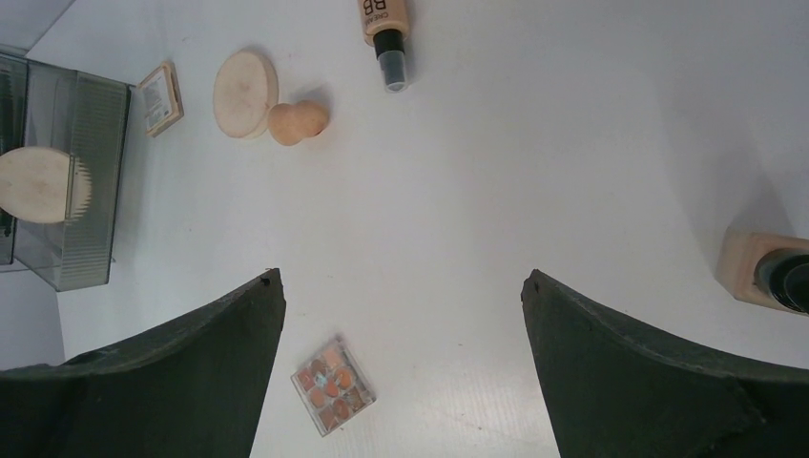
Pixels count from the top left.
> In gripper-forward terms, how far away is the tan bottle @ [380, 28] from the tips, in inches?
About 9.2 in along the axis.
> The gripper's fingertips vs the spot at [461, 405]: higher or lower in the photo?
In the photo, the gripper's fingertips appear higher than the spot at [461, 405].
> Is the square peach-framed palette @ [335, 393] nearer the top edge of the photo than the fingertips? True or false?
False.
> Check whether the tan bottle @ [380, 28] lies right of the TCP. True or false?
false
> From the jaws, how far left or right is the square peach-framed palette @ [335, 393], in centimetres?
Best guess: 6.5 cm to the left.
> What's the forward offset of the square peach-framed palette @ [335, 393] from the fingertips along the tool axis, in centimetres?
Roughly 3.9 cm ahead of the tips.
